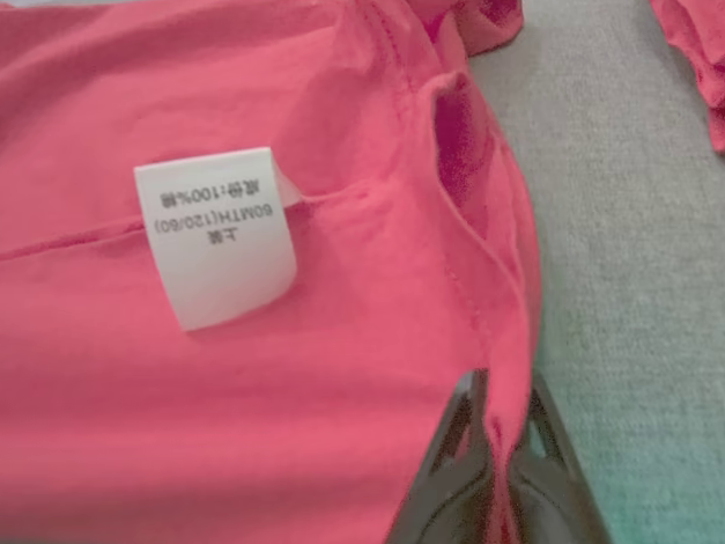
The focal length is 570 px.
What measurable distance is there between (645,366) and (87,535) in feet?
0.389

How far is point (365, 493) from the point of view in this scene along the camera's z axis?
104mm

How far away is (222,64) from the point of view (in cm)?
22.5

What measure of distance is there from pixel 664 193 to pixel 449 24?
9.6 cm

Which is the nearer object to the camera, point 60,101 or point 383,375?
point 383,375

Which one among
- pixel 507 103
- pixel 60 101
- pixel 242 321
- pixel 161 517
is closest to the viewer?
pixel 161 517

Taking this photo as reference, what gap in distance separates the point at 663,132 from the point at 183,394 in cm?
15.1

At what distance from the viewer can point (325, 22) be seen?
22.7 centimetres

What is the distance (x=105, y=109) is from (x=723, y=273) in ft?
0.658

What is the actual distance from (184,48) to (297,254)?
125 millimetres

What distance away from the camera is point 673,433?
0.338 feet

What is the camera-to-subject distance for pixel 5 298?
161mm

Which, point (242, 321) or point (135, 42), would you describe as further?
point (135, 42)

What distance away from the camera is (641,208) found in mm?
145

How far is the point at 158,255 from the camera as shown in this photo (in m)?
0.124

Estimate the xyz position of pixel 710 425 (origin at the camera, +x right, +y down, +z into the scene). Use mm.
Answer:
(70, 31, 102)

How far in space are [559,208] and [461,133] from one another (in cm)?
3.4

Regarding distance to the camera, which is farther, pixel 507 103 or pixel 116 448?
pixel 507 103

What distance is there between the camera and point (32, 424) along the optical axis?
13.8cm

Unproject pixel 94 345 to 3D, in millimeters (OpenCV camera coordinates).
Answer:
(-58, 17, 141)

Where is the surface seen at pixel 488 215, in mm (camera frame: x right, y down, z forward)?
(30, -14, 135)

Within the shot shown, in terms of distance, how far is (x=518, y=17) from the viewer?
21.8 cm

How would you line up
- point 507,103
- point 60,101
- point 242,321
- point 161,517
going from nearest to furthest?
1. point 161,517
2. point 242,321
3. point 507,103
4. point 60,101
